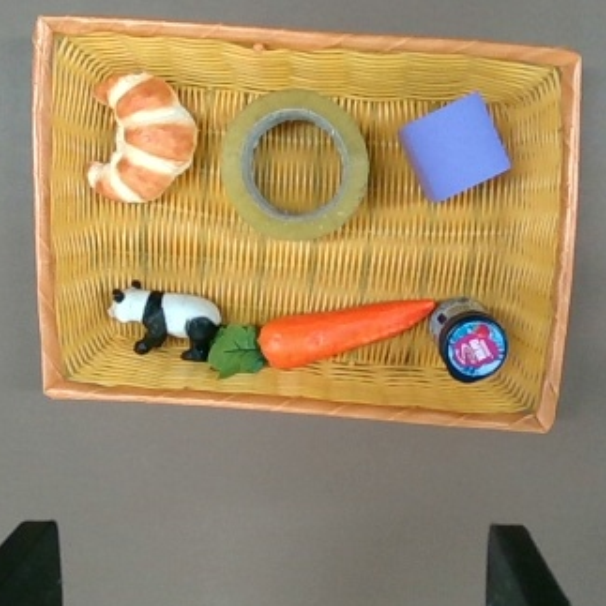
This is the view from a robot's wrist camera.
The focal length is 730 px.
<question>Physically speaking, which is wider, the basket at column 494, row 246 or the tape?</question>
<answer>the basket</answer>
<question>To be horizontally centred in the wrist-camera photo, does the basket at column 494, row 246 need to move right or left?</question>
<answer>left</answer>
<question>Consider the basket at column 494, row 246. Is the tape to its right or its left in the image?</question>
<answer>left</answer>
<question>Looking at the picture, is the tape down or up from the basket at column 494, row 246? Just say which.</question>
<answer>up</answer>
